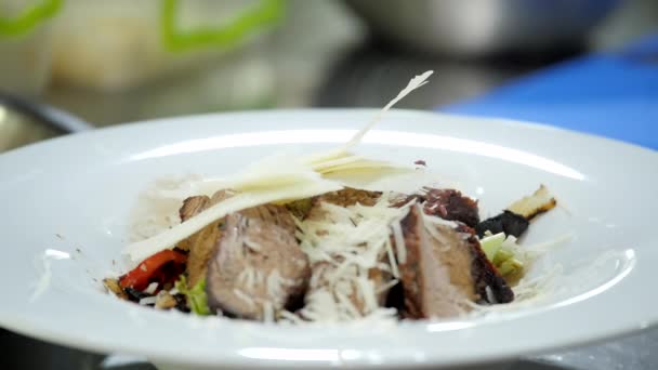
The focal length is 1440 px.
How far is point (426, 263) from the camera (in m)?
0.505
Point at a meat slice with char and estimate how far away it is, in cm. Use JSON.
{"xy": [445, 269], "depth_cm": 51.6}
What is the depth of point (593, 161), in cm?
61.5
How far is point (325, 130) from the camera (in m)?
0.666
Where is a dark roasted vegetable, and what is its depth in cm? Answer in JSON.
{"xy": [503, 224], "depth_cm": 58.7}
